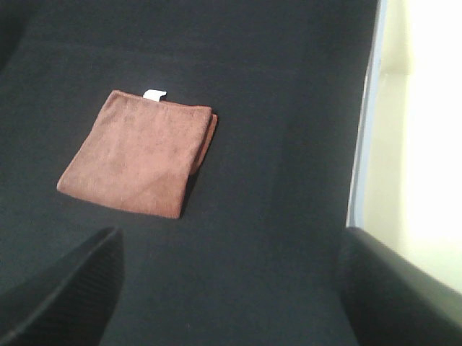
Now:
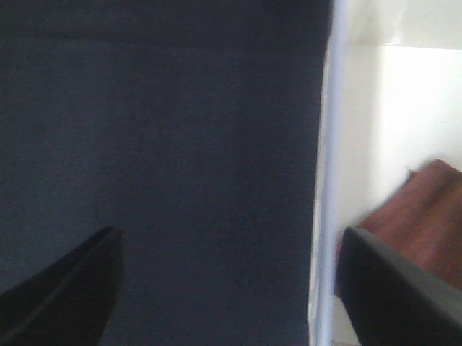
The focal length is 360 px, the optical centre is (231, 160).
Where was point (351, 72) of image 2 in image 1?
[386, 92]
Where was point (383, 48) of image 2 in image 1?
[413, 77]
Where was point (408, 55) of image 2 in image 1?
[435, 84]
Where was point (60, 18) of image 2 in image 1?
[161, 42]
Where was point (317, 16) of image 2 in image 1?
[360, 53]
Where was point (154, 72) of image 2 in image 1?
[225, 81]
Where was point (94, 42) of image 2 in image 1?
[183, 58]
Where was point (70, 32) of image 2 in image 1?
[166, 51]
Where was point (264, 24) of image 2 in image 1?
[317, 56]
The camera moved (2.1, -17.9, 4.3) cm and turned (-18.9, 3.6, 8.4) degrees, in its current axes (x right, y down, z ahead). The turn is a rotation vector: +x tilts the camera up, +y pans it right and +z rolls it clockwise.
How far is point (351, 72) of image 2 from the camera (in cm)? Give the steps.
Same point in image 1: (386, 92)
Lens distortion: small
Corrected for the turn = (386, 92) rotated by (18.9, -3.6, -8.4) degrees = (357, -65)
Shift in y = -65 - 72 = -137 px
Pixels from centre = -65 - 160 = -225 px
Depth = (focal length × move down - pixels from centre × move ahead) / shift = (360 × (-17.9) - (-225) × 4.3) / (-137) = (-6444 - (-967.5)) / (-137) = -5476.5 / (-137) = 40.0 cm
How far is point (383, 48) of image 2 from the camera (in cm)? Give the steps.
Same point in image 1: (413, 77)
Lens distortion: small
Corrected for the turn = (413, 77) rotated by (18.9, -3.6, -8.4) degrees = (386, -88)
Shift in y = -88 - 48 = -136 px
Pixels from centre = -88 - 160 = -248 px
Depth = (focal length × move down - pixels from centre × move ahead) / shift = (360 × (-17.9) - (-248) × 4.3) / (-136) = (-6444 - (-1066.4)) / (-136) = -5377.6 / (-136) = 39.5 cm
